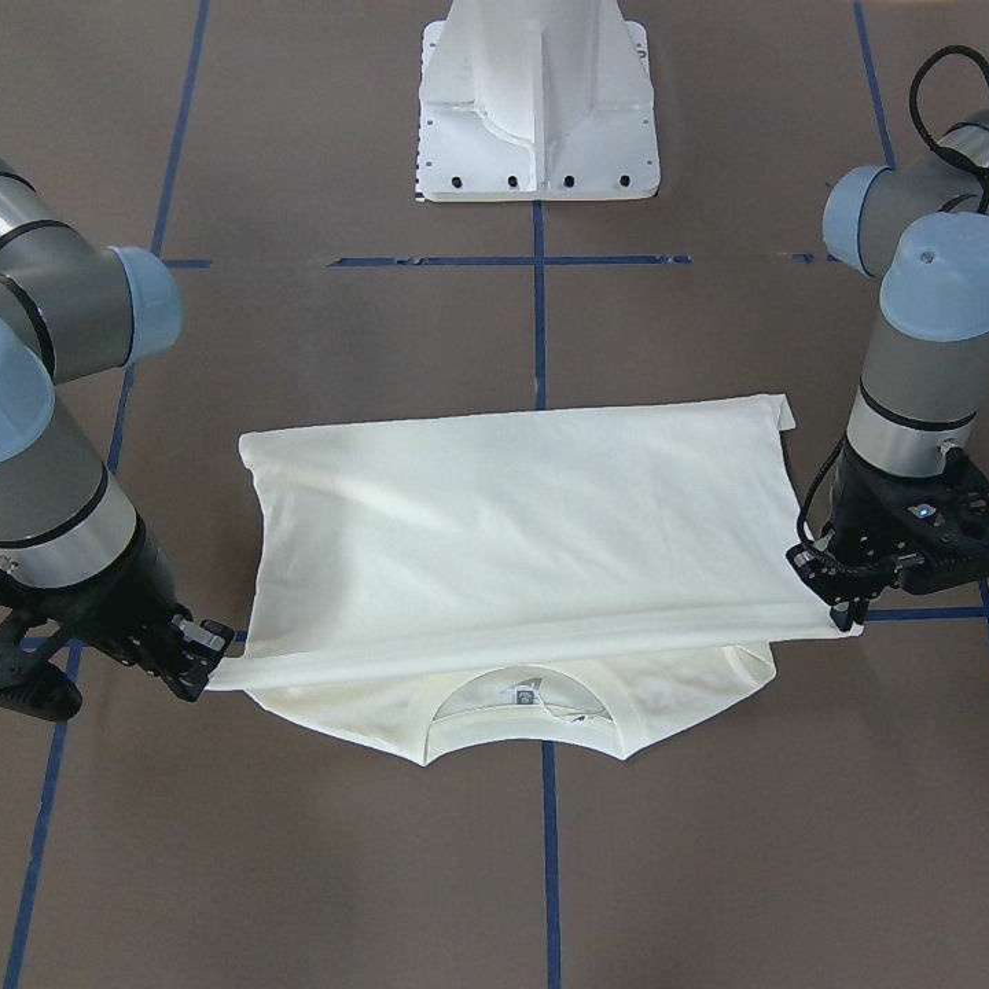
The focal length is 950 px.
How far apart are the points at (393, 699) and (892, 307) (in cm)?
50.8
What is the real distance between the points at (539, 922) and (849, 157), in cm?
85.9
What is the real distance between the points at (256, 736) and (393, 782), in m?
0.120
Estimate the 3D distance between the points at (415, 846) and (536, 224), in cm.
63.5
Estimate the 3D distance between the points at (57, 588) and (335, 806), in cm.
31.1
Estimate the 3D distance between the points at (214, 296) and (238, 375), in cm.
10.4
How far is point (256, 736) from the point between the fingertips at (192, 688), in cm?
9.3
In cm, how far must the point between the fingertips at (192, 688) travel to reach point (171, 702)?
10.0
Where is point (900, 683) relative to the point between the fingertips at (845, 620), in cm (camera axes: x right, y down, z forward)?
6.3, 6.2, 6.0
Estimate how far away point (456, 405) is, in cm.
92.2
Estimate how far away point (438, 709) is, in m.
0.790
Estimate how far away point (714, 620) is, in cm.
75.9
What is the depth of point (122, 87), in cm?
107.4
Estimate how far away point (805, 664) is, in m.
0.834
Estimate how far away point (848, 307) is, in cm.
99.8
